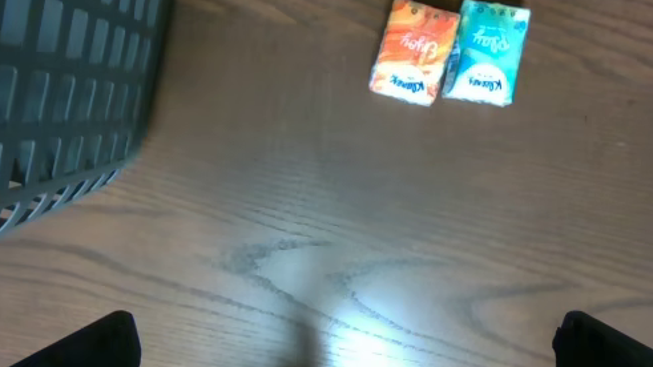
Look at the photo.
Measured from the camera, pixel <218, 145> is 39 cm away.
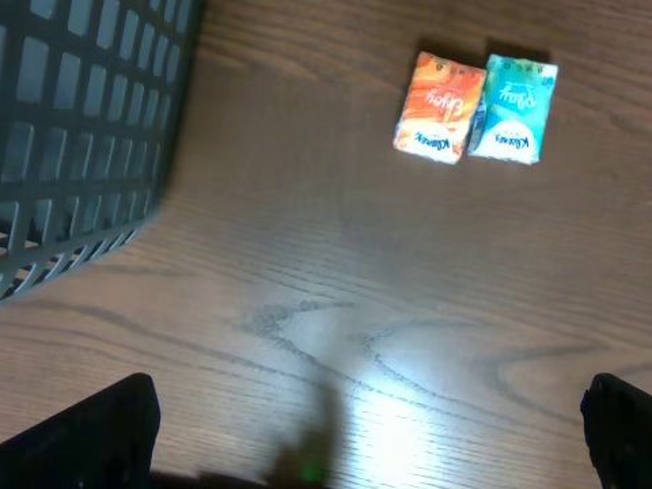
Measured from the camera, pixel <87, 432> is 8 cm away.
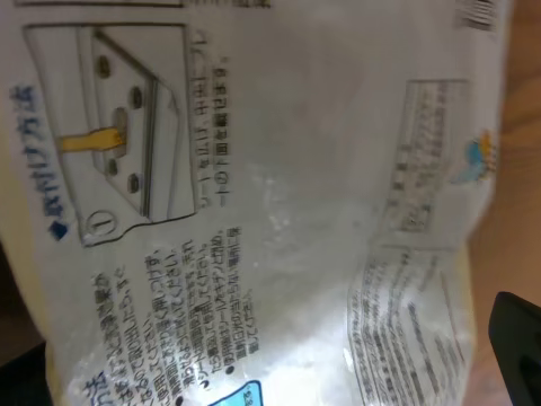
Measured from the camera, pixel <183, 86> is 9 cm away.
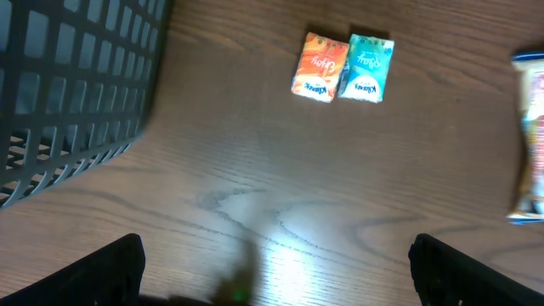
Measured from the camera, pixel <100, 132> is 26 cm away.
